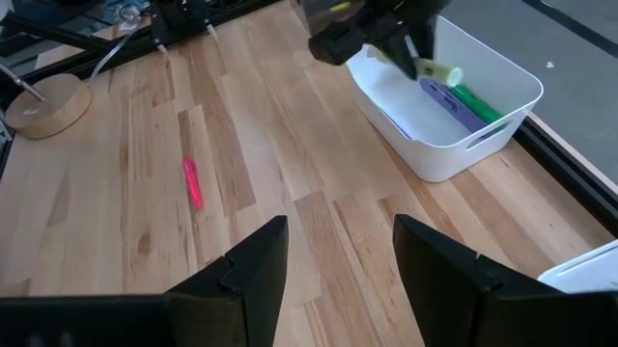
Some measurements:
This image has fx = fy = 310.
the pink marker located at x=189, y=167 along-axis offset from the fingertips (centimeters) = 32.2
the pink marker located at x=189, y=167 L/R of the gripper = left
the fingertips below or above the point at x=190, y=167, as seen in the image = below
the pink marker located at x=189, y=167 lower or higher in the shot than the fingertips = higher
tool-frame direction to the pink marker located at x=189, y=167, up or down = down
